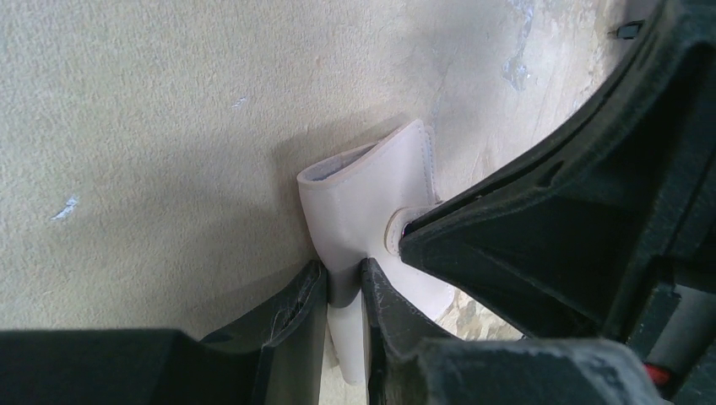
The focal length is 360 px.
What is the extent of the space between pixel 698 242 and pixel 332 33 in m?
0.122

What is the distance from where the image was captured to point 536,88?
0.250m

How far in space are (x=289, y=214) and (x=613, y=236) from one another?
103 millimetres

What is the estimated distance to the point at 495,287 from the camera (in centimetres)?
13.8

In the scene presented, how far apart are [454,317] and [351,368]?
0.102 meters

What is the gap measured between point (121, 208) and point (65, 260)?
0.060 ft

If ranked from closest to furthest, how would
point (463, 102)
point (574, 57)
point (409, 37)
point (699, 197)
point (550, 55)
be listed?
1. point (699, 197)
2. point (409, 37)
3. point (463, 102)
4. point (550, 55)
5. point (574, 57)

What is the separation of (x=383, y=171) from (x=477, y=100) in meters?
0.088

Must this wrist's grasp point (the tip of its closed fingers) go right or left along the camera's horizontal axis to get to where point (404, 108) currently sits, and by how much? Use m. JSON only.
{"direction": "right", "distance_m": 0.026}

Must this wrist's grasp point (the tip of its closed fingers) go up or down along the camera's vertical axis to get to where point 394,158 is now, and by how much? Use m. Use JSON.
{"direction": "up", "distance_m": 0.046}

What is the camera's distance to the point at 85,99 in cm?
8.9

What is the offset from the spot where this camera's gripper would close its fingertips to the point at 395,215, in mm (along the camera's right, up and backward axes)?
(22, 21, -15)

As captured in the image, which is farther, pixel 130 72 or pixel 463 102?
pixel 463 102

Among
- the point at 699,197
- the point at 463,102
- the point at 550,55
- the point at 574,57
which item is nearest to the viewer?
the point at 699,197

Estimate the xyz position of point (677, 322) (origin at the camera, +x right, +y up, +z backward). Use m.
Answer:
(0.072, -0.027, -0.082)

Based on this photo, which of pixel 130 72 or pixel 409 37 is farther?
pixel 409 37

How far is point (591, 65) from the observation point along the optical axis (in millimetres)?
307

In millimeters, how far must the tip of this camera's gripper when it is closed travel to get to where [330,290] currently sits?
14

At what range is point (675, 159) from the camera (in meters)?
0.069

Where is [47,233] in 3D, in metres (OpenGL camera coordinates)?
(-0.080, -0.007, -0.090)

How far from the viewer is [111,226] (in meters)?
0.099

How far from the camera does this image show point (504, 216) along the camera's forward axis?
113 millimetres

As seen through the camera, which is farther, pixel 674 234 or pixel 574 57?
pixel 574 57

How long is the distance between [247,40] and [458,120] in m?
0.122

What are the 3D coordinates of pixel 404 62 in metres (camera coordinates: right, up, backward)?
(0.018, 0.063, -0.160)

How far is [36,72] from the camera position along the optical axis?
8.2 cm

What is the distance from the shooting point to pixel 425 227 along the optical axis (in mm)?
152
